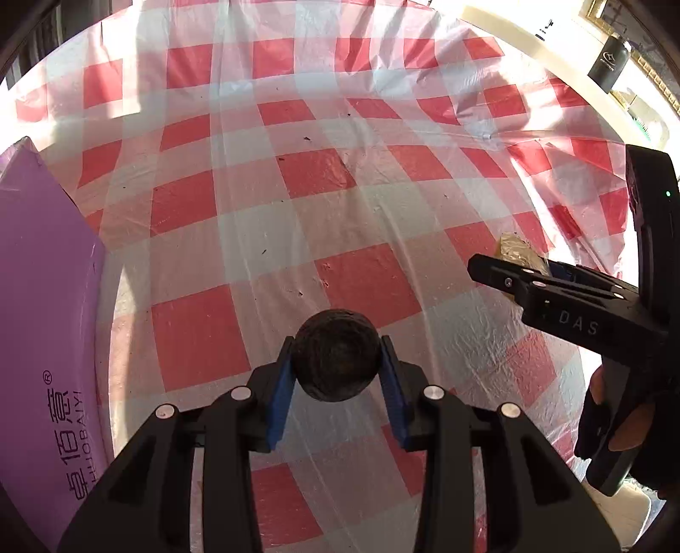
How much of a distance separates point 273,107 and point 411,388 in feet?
0.992

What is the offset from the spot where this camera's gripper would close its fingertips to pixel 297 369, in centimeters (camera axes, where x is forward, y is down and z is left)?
(-2.8, 0.2, 1.7)

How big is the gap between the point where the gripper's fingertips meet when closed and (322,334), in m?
0.030

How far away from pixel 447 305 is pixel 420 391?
0.108 m

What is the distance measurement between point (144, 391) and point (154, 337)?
0.035m

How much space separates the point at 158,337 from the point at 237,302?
57 mm

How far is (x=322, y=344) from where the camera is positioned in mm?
103

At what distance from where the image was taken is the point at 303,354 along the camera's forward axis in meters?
0.101

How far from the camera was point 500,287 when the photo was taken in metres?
0.137

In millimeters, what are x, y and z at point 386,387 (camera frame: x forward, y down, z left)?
(94, 41, -19)

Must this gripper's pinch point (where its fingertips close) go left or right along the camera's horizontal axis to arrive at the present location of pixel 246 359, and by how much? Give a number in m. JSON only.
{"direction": "left", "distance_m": 0.052}

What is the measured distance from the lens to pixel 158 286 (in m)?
0.143

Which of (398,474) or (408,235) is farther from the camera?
(408,235)

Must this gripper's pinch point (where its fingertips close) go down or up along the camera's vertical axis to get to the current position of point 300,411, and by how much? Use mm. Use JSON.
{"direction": "down", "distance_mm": 37}

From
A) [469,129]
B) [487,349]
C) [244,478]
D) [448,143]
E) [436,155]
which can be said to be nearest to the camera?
[244,478]

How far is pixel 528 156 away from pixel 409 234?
271 mm

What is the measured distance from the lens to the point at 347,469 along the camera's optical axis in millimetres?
119

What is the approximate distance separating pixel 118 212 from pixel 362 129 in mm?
253

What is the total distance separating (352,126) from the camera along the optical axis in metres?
0.249

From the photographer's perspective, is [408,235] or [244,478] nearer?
[244,478]

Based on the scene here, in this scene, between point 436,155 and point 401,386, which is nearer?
point 401,386

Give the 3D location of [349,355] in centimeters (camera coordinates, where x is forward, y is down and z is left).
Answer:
(10.4, 3.1, -0.5)

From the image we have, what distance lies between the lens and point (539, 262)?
156 millimetres

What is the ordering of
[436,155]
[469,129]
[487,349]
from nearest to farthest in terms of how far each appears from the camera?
[487,349], [436,155], [469,129]

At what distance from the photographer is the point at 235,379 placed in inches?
5.13

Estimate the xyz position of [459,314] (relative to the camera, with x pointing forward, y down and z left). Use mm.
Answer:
(172, 24, -86)

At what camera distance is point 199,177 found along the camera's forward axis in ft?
0.611
